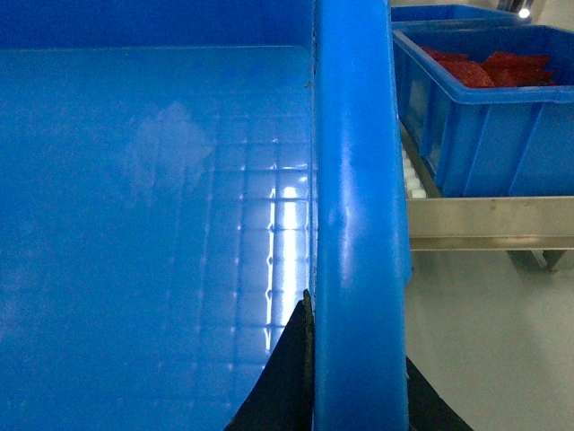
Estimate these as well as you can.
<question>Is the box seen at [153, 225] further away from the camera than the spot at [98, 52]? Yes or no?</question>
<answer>no</answer>
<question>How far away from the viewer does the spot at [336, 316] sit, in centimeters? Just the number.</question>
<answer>6.7</answer>
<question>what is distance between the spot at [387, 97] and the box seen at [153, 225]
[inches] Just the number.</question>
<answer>7.9</answer>
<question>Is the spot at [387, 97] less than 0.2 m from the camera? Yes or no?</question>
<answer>yes</answer>
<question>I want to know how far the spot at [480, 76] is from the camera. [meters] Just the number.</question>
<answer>0.775</answer>
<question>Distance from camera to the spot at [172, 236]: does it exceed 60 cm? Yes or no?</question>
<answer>no</answer>
